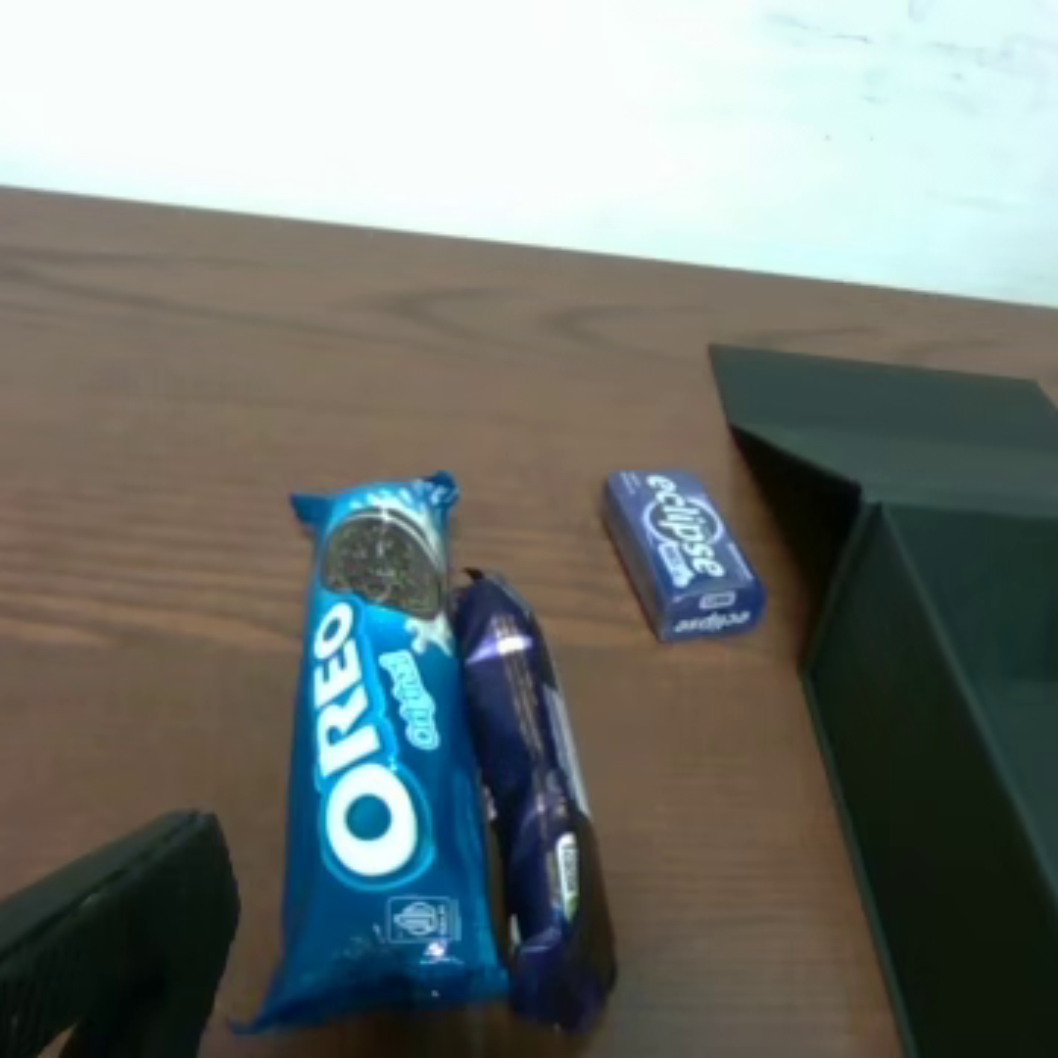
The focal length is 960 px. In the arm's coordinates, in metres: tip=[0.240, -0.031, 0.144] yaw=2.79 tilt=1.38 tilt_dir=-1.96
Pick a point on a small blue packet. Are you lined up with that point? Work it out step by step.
Small blue packet: at (392, 944)
Going straight down, the gripper lands: below the image
Offset right in the image: about -0.038 m
Offset up in the image: about 0.056 m
Image right, in the arm's axes = (cos(yaw), sin(yaw)) = (cos(2.79), sin(2.79)) = (-0.939, 0.344)
Image up, in the arm's axes = (-sin(yaw), cos(yaw)) = (-0.344, -0.939)
Move = offset right * image right + offset up * image up = -0.038 * (-0.939, 0.344) + 0.056 * (-0.344, -0.939) = (0.016, -0.066) m
Goal = tip + move = (0.240, -0.031) + (0.016, -0.066) = (0.256, -0.097) m
Length of the move = sqrt(0.016^2 + (-0.066)^2) = 0.068 m
Lined up (within 0.02 m)? 0.068 >= 0.02, so no
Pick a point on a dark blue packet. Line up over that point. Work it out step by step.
Dark blue packet: at (559, 956)
Going straight down, the gripper lands: below the image
Offset right in the image: about -0.001 m
Offset up in the image: about 0.059 m
Image right, in the arm's axes = (cos(yaw), sin(yaw)) = (cos(2.79), sin(2.79)) = (-0.939, 0.344)
Image up, in the arm's axes = (-sin(yaw), cos(yaw)) = (-0.344, -0.939)
Move = offset right * image right + offset up * image up = -0.001 * (-0.939, 0.344) + 0.059 * (-0.344, -0.939) = (-0.019, -0.056) m
Goal = tip + move = (0.240, -0.031) + (-0.019, -0.056) = (0.221, -0.087) m
Length of the move = sqrt((-0.019)^2 + (-0.056)^2) = 0.059 m
Lined up before the move (within 0.02 m)? 0.059 >= 0.02, so no
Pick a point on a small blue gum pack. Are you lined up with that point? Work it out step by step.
Small blue gum pack: at (692, 574)
Going straight down, the gripper lands: below the image
Offset right in the image: about 0.034 m
Offset up in the image: about 0.206 m
Image right, in the arm's axes = (cos(yaw), sin(yaw)) = (cos(2.79), sin(2.79)) = (-0.939, 0.344)
Image up, in the arm's axes = (-sin(yaw), cos(yaw)) = (-0.344, -0.939)
Move = offset right * image right + offset up * image up = 0.034 * (-0.939, 0.344) + 0.206 * (-0.344, -0.939) = (-0.103, -0.182) m
Goal = tip + move = (0.240, -0.031) + (-0.103, -0.182) = (0.137, -0.213) m
Length of the move = sqrt((-0.103)^2 + (-0.182)^2) = 0.209 m
Lined up (within 0.02 m)? 0.209 >= 0.02, so no
